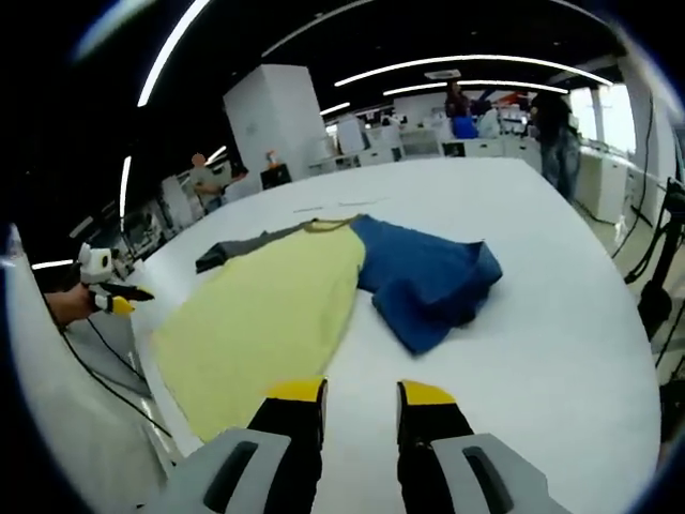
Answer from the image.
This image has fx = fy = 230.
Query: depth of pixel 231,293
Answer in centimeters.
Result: about 32.6 cm
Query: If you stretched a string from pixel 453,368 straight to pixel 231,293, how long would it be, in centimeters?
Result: about 32.6 cm
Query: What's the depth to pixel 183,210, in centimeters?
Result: about 422.3 cm
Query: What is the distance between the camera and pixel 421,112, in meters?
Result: about 5.070 m
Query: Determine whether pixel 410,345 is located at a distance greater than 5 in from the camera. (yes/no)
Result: yes
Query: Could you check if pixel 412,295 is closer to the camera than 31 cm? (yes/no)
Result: yes
